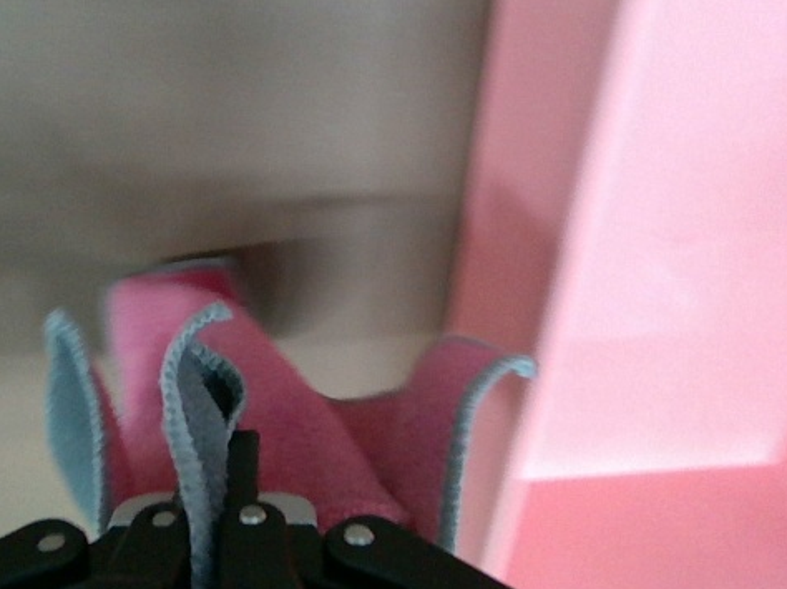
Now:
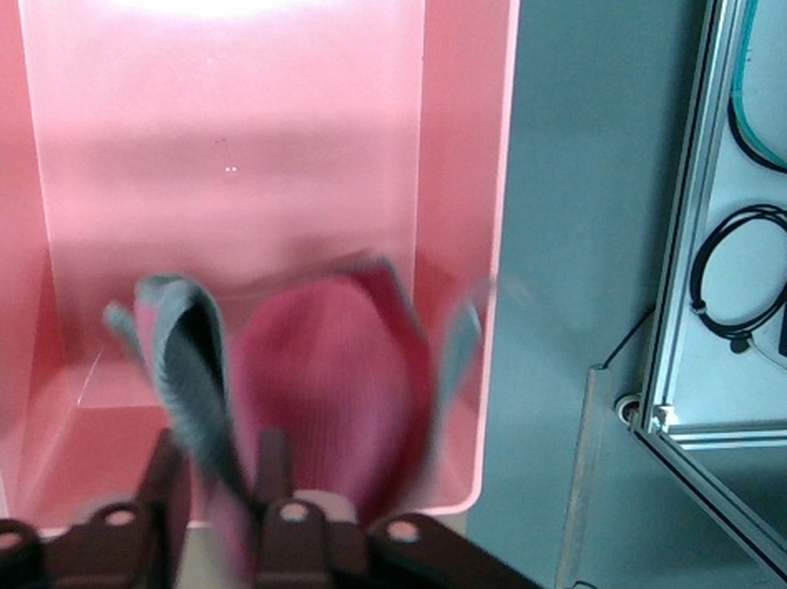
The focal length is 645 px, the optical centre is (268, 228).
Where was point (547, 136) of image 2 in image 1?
out of view
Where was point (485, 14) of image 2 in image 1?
out of view
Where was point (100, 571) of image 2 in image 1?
on the gripper
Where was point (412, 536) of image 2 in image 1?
on the gripper
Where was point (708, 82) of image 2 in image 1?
out of view
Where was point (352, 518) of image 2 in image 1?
on the gripper
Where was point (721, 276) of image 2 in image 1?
out of view
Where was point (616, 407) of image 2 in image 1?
out of view
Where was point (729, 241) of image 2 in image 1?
out of view
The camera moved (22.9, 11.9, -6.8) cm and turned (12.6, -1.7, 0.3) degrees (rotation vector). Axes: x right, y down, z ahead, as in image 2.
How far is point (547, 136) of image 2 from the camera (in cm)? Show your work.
Match in image 1: out of view, so can't triangulate
Depth ~ 38.4 cm
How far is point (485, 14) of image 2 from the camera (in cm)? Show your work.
Match in image 1: out of view, so can't triangulate
Depth ~ 29.0 cm
